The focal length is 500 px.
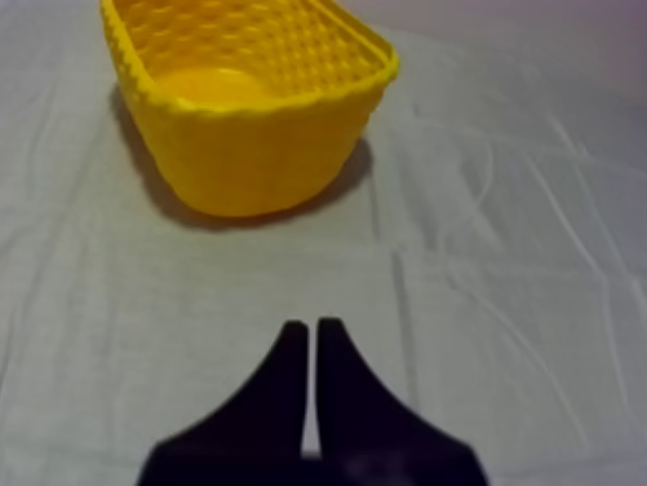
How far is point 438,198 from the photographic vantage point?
39.9 centimetres

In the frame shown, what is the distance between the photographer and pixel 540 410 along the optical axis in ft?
0.953

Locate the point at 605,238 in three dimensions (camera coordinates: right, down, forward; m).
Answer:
(0.261, -0.004, 0.415)

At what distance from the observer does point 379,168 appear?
0.406 m

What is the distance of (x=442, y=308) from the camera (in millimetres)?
328

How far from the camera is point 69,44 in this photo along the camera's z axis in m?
0.452

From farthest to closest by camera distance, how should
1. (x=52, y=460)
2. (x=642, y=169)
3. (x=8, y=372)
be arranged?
(x=642, y=169) → (x=8, y=372) → (x=52, y=460)

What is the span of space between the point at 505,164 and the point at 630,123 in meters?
0.311

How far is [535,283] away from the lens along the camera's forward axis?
359 millimetres

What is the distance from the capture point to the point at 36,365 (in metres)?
0.245

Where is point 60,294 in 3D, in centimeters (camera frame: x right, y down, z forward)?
(-16.2, 3.1, 27.7)

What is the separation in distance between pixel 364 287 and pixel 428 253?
0.060m

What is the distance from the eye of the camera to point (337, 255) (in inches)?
13.40

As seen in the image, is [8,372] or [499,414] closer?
[8,372]

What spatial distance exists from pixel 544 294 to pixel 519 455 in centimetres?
13.5

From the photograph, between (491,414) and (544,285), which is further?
(544,285)

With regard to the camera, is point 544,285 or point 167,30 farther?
point 167,30

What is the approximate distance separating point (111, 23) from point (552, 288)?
0.372 metres

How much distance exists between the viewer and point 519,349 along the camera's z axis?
31.7 cm

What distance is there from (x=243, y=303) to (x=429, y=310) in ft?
0.397

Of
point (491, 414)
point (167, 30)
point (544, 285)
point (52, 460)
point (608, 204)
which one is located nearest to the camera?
point (52, 460)

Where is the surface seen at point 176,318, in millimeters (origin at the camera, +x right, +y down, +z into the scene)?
(-87, 44, 286)

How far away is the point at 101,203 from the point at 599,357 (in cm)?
37.9
